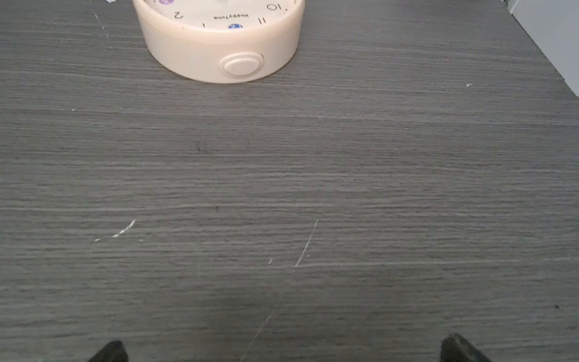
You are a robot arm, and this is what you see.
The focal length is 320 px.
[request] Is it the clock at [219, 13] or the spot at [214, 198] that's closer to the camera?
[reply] the spot at [214, 198]
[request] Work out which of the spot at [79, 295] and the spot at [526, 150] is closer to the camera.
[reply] the spot at [79, 295]
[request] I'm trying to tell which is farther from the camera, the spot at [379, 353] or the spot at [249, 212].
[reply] the spot at [249, 212]
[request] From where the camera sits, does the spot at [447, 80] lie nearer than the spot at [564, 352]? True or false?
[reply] false
